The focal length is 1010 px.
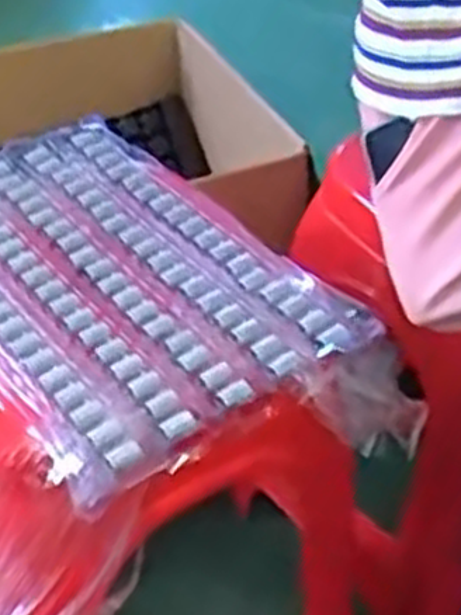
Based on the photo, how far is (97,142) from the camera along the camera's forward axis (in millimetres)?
880

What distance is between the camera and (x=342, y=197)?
934mm

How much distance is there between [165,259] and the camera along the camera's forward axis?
2.478 feet

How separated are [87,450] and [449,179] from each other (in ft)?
1.178

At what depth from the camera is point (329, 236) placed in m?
0.966

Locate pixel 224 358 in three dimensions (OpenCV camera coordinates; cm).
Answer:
(-0.5, 3.4, 68.0)

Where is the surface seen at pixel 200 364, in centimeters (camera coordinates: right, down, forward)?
(-2.0, 3.8, 67.5)

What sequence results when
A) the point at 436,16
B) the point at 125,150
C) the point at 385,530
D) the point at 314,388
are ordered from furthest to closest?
1. the point at 385,530
2. the point at 125,150
3. the point at 436,16
4. the point at 314,388

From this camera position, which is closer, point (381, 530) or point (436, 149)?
point (436, 149)

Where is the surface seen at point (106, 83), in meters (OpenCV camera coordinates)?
(-0.193, -0.348, 1.543)

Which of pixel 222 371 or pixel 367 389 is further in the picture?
pixel 367 389

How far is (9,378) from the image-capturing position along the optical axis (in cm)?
67.3

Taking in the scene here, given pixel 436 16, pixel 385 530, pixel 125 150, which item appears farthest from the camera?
pixel 385 530

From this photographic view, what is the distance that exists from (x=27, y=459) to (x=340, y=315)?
9.54 inches

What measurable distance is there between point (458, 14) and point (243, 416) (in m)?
0.360

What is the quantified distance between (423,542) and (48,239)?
43.6cm

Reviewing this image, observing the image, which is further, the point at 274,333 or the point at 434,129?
the point at 434,129

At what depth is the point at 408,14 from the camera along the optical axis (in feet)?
2.658

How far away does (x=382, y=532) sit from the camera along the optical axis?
1.040m

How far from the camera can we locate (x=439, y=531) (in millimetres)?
908

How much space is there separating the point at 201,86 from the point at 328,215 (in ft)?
1.511

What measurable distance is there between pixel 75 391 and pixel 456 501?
394mm

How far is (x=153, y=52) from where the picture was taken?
1457 mm
